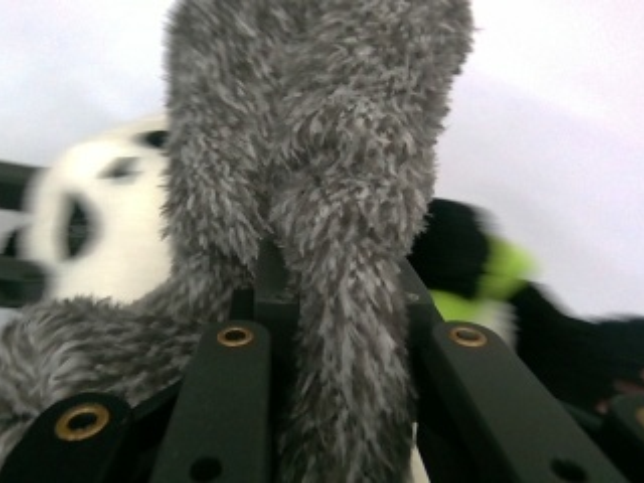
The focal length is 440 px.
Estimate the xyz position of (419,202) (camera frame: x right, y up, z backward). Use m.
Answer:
(0.018, 0.007, -0.085)

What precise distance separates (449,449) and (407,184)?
0.149ft

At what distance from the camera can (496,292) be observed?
14.1 centimetres

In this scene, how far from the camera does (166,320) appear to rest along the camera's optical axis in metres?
0.095

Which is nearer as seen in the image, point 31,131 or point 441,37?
point 441,37

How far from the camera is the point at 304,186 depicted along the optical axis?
0.281ft

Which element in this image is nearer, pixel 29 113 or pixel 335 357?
pixel 335 357

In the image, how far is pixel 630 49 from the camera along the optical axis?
0.251m

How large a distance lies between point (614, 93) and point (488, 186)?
8.6cm

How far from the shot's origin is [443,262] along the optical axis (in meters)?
0.139

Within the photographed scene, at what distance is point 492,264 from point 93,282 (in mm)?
127

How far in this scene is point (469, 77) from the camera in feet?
0.837

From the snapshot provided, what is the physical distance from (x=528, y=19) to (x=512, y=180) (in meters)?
0.104

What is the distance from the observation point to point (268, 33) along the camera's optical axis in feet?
0.308

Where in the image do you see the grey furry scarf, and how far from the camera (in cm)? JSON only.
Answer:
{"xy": [316, 131], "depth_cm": 8.4}

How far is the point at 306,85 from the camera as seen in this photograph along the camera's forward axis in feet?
0.291

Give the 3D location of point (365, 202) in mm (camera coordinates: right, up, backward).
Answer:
(8, 7, -80)

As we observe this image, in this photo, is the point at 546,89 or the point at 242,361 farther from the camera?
the point at 546,89
